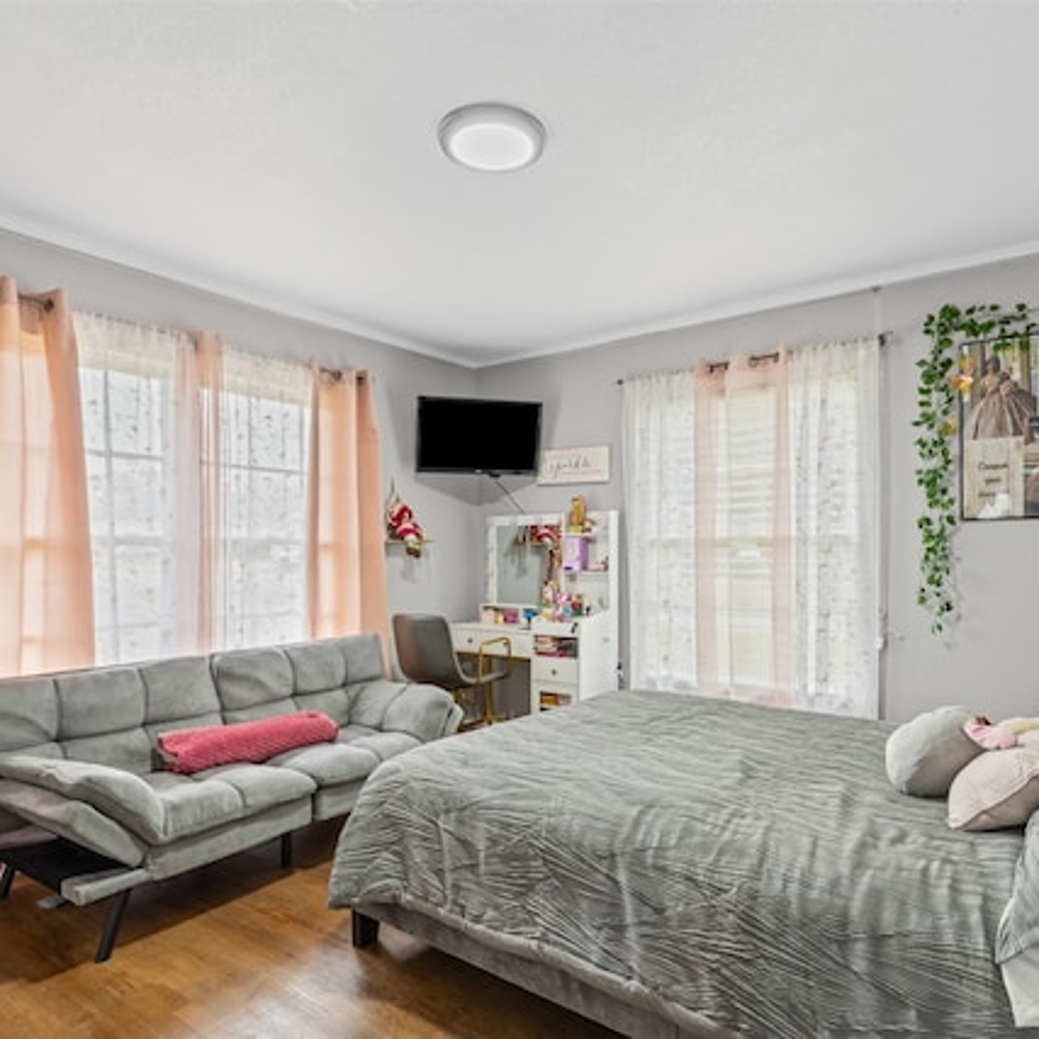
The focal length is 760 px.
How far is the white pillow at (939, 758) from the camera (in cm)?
205.9
